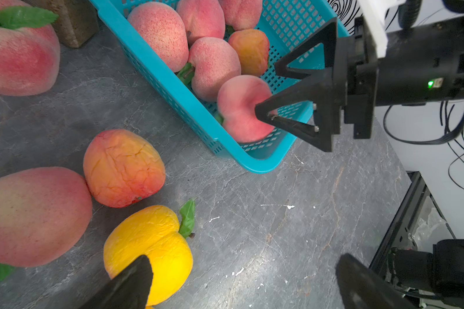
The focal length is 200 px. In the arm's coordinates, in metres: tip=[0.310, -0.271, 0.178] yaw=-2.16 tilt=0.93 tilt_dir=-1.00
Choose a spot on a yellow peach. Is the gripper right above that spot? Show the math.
Yellow peach: at (149, 248)
Spot straight below the gripper: (189, 246)
Error right in the image ≈ -0.034 m
Error up in the image ≈ 0.001 m
Image right, in the arm's axes = (cos(yaw), sin(yaw)) = (cos(-2.16), sin(-2.16)) = (-0.556, -0.831)
Image up, in the arm's axes = (-sin(yaw), cos(yaw)) = (0.831, -0.556)
Move = error right · image right + error up · image up = -0.034 · (-0.556, -0.831) + 0.001 · (0.831, -0.556) = (0.020, 0.028) m
New position = tip + move = (0.310, -0.271) + (0.020, 0.028) = (0.330, -0.243) m
Length of the move = √(0.020² + 0.028²) = 0.034 m
Lined up (within 0.02 m)? 0.034 ≥ 0.02, so no
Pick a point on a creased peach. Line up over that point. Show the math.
Creased peach: at (123, 168)
Spot straight below the gripper: (189, 246)
Error right in the image ≈ -0.065 m
Error up in the image ≈ 0.063 m
Image right, in the arm's axes = (cos(yaw), sin(yaw)) = (cos(-2.16), sin(-2.16)) = (-0.556, -0.831)
Image up, in the arm's axes = (-sin(yaw), cos(yaw)) = (0.831, -0.556)
Move = error right · image right + error up · image up = -0.065 · (-0.556, -0.831) + 0.063 · (0.831, -0.556) = (0.088, 0.019) m
New position = tip + move = (0.310, -0.271) + (0.088, 0.019) = (0.398, -0.252) m
Length of the move = √(0.088² + 0.019²) = 0.090 m
Already lined up (within 0.02 m)? 0.090 ≥ 0.02, so no
